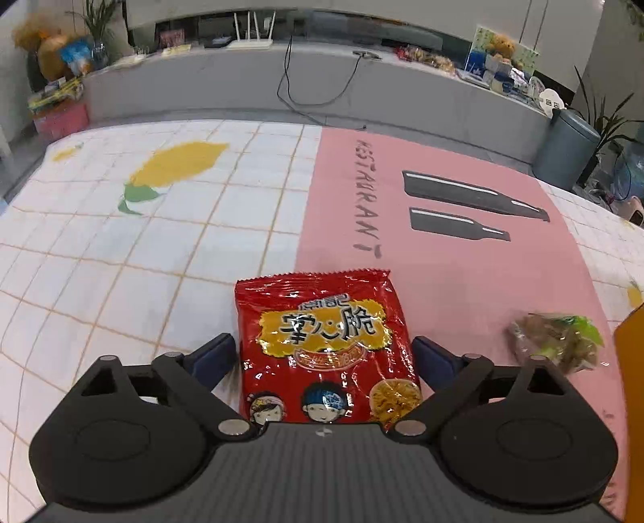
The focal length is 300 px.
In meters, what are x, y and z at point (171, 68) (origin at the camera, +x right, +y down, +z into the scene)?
(-0.699, -0.913, 1.010)

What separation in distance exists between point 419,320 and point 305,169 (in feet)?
0.54

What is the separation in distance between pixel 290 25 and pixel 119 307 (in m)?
1.46

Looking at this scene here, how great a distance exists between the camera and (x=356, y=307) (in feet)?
0.46

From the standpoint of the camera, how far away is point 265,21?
1017 mm

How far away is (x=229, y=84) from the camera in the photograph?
3.606 feet

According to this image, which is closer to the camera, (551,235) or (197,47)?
(551,235)

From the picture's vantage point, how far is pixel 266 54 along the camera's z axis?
39.07 inches

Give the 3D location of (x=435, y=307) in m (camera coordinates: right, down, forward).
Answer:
(0.070, 0.025, 0.181)

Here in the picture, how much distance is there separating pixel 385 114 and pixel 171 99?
1013mm

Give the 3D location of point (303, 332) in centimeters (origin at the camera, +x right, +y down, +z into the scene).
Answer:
(-0.9, 2.8, 12.9)

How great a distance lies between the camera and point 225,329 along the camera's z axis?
0.525 feet

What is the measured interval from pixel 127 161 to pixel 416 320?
314mm

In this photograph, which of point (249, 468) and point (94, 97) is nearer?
point (249, 468)

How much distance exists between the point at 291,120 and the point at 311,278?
120.9 centimetres

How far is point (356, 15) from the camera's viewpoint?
3.394 feet

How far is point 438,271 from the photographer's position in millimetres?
200

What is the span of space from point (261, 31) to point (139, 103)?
0.70 metres

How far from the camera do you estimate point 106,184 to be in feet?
0.76

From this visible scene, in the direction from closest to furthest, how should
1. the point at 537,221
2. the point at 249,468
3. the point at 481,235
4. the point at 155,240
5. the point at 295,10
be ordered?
the point at 249,468 < the point at 155,240 < the point at 481,235 < the point at 537,221 < the point at 295,10

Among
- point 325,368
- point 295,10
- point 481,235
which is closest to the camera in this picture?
point 325,368

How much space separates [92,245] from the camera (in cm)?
18.5

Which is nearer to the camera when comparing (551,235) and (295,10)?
(551,235)
